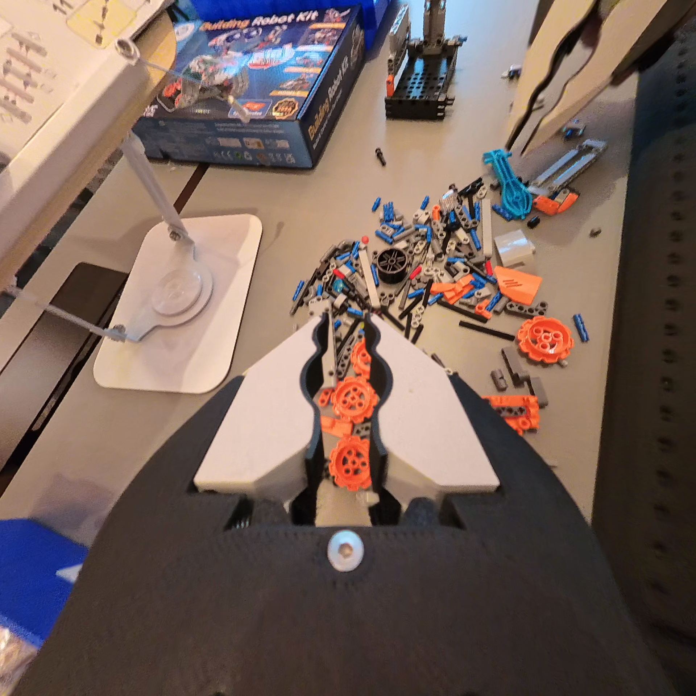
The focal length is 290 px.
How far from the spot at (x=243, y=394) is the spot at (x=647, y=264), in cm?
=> Close to 32.4 cm.
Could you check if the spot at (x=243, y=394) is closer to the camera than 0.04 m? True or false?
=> false
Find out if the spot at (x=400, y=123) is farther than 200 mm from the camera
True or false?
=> true
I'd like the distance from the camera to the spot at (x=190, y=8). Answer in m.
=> It's about 0.776 m away.
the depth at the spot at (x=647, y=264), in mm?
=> 238 mm.
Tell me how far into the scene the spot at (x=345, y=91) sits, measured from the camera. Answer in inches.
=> Close to 15.7 in.
